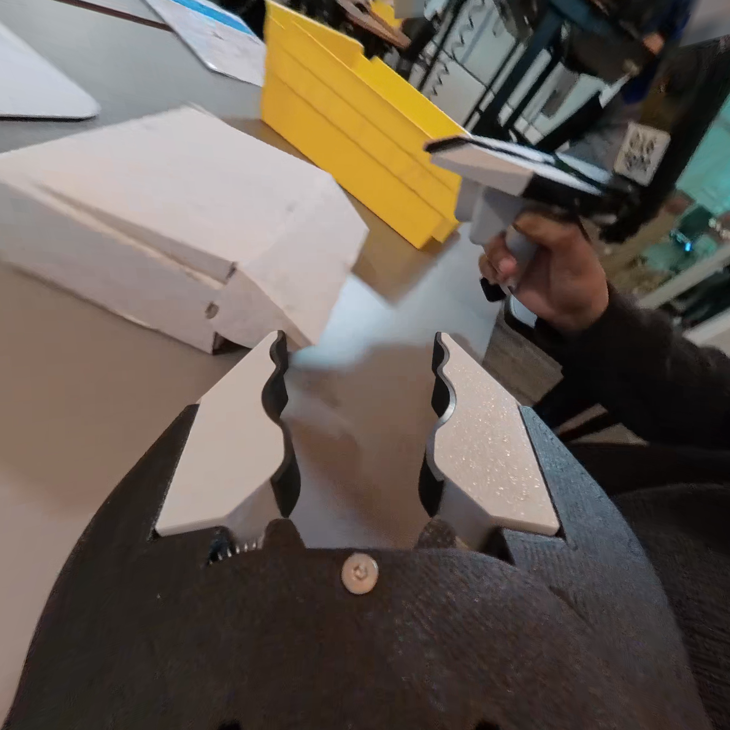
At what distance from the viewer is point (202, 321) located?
157 millimetres

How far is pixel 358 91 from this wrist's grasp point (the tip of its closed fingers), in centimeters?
31.5

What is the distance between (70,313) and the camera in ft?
0.507

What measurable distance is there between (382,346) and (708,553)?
234 millimetres

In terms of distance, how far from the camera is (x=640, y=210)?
0.236 m

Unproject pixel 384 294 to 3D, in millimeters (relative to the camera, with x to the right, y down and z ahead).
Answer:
(19, -69, 299)

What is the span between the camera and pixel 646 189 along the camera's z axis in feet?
0.746

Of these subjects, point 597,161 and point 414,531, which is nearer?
point 414,531

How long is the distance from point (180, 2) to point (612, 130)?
1.801 metres

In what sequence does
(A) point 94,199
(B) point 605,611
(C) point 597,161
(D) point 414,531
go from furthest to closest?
(C) point 597,161 → (D) point 414,531 → (A) point 94,199 → (B) point 605,611

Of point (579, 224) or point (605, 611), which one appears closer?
point (605, 611)

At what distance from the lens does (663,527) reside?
0.199 meters

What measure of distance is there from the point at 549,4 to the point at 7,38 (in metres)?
1.689

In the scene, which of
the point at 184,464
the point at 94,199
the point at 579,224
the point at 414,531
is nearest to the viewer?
the point at 184,464

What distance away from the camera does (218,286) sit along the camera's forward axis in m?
0.141

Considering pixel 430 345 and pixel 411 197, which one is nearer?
pixel 430 345

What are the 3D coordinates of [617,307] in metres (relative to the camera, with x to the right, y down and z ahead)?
(0.230, -0.053, 0.279)

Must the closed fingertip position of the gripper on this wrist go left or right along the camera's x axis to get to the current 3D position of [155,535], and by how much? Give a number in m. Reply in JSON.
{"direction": "left", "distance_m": 0.040}

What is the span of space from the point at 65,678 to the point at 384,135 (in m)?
0.414

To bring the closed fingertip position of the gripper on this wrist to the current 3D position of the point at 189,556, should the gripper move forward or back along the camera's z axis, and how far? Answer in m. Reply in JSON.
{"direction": "back", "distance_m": 0.097}

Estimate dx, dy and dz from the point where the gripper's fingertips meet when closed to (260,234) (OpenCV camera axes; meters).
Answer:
(-0.053, -0.052, 0.002)

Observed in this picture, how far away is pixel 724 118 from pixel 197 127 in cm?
648.1

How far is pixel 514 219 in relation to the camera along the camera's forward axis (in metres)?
0.229

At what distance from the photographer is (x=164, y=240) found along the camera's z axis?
132 mm

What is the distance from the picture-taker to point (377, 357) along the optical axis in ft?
0.796

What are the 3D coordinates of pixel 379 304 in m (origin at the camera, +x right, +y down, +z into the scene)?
(0.013, -0.056, 0.284)

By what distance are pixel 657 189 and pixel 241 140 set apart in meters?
0.299
